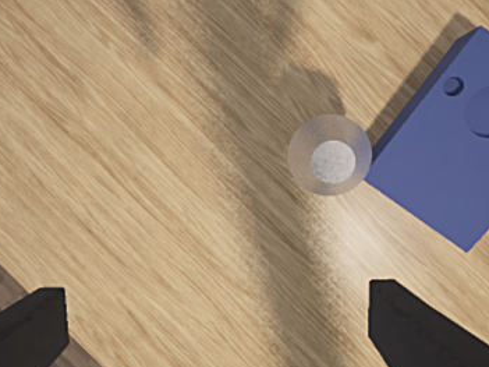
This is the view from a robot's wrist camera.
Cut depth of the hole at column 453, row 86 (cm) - 1 cm
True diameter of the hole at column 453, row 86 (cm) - 2 cm
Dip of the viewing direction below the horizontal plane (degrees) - 76°
